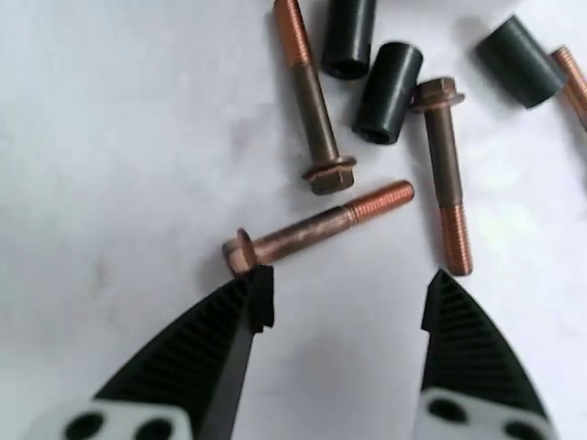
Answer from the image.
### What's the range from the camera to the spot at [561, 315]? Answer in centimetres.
Estimated at 17.0 centimetres.

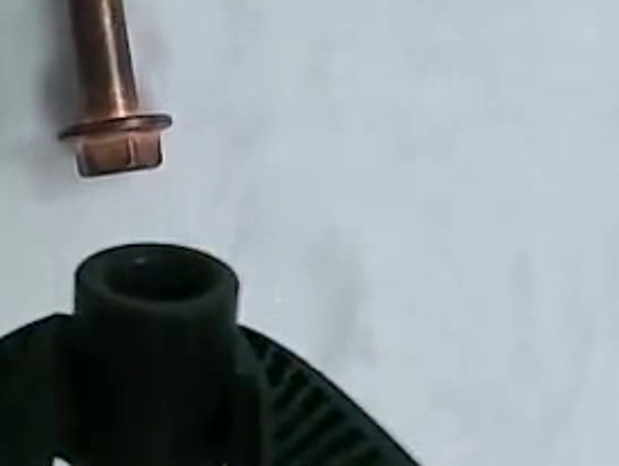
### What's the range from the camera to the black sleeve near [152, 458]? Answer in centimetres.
Estimated at 12.7 centimetres.

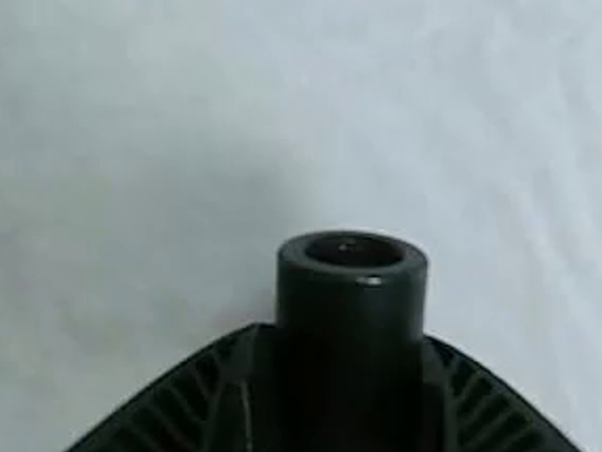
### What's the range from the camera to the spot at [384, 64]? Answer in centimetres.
Estimated at 14.2 centimetres.

